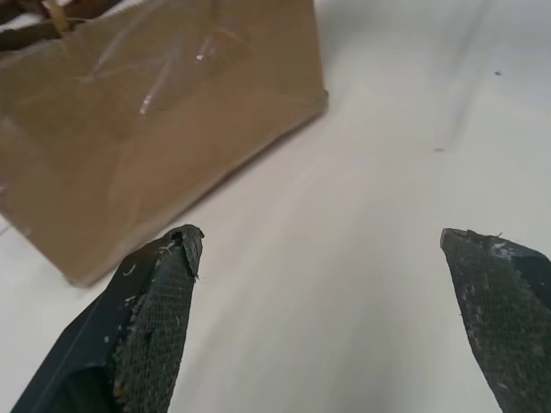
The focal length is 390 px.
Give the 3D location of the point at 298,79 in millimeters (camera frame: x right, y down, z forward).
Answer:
(16, -85, 262)

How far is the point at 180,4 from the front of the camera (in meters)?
0.203

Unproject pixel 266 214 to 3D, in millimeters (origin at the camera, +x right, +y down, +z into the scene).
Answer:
(-6, 5, 247)

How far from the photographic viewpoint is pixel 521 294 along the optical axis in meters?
0.067

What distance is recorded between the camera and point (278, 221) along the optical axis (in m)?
0.241

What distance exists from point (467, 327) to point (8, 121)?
203 millimetres

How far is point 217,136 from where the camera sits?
24.7cm

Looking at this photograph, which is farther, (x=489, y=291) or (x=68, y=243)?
(x=68, y=243)

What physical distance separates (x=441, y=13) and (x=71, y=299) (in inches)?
14.48

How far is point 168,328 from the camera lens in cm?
7.7

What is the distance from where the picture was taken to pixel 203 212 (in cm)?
25.7

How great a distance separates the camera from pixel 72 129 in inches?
7.81

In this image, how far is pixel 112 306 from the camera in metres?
0.066

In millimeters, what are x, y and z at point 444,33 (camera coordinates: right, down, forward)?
(143, -147, 323)

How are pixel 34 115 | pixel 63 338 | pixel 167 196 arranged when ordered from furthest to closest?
1. pixel 167 196
2. pixel 34 115
3. pixel 63 338

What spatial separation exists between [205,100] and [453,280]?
0.180m

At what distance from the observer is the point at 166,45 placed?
0.207m

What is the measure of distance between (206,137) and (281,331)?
124mm

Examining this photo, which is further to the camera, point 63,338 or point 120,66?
point 120,66

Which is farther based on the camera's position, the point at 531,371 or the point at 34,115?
the point at 34,115

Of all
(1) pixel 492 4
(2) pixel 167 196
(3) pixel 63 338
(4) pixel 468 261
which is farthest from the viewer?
(1) pixel 492 4

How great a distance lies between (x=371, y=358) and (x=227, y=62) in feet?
0.583

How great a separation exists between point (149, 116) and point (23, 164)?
0.066 metres
